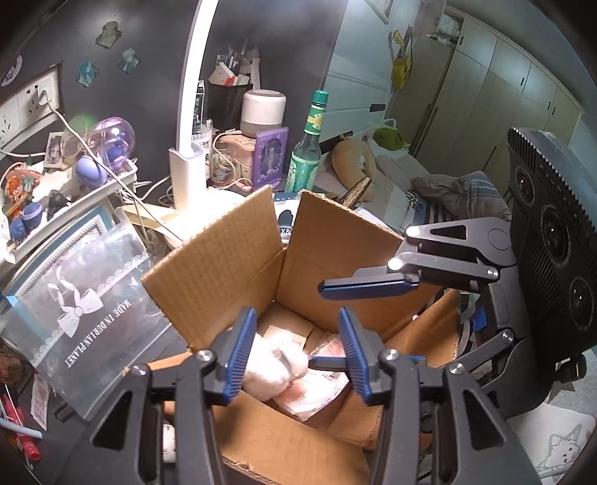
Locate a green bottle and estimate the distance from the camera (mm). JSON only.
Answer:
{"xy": [308, 149], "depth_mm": 350}

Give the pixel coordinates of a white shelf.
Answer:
(93, 194)

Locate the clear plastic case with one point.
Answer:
(86,306)

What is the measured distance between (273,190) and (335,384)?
414 millimetres

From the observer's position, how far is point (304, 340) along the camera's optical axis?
27.0 cm

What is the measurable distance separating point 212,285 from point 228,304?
3.0cm

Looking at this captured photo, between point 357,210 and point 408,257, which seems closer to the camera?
point 408,257

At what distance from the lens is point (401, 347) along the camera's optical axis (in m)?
0.19

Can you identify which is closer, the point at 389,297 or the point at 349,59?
the point at 389,297

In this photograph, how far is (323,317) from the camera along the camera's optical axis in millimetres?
276

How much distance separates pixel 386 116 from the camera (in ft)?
6.34

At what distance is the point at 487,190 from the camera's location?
0.99m

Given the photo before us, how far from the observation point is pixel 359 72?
772 millimetres

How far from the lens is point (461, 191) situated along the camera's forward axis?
1.09m

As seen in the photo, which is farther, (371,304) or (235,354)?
(371,304)

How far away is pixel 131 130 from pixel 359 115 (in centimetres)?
109.2

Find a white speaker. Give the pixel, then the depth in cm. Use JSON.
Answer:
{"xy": [263, 108], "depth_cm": 38.0}

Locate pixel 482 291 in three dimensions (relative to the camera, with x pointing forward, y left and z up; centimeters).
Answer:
(9.9, -10.7, -2.3)

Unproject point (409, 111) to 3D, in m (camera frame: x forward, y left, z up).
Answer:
(1.914, -1.203, 1.518)

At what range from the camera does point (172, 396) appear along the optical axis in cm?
6.5

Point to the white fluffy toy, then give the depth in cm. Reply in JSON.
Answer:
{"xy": [269, 362], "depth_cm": 19.4}

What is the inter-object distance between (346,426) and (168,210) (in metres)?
0.38

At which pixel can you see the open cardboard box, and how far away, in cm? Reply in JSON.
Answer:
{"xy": [239, 257], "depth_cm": 17.8}
